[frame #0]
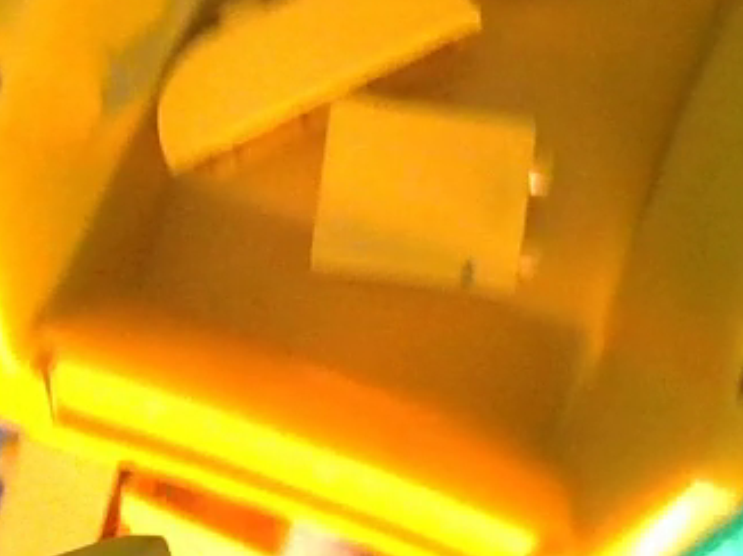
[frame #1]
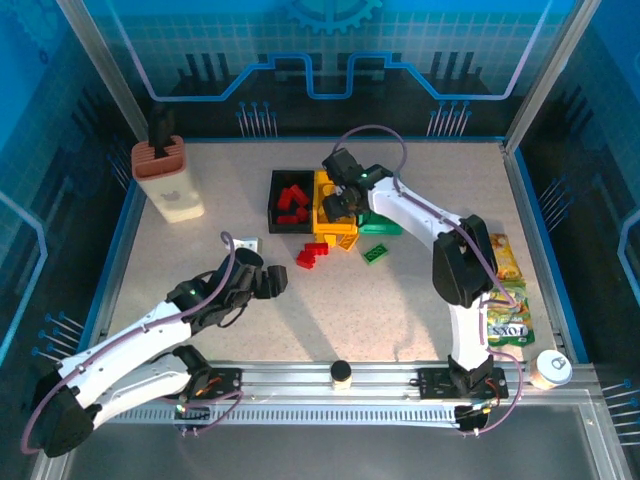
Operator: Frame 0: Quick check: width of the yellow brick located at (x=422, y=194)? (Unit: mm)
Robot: approximately 39 millimeters
